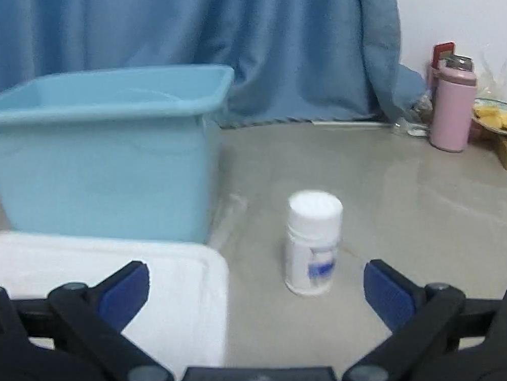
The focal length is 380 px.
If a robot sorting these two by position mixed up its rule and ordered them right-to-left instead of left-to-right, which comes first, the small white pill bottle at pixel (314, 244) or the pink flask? the pink flask
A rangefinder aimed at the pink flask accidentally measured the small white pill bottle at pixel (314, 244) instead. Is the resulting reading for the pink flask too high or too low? too low
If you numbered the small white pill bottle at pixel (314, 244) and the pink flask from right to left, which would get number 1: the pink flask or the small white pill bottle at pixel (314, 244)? the pink flask
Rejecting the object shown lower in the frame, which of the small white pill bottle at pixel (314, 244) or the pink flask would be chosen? the pink flask
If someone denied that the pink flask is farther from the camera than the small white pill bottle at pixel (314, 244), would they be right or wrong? wrong
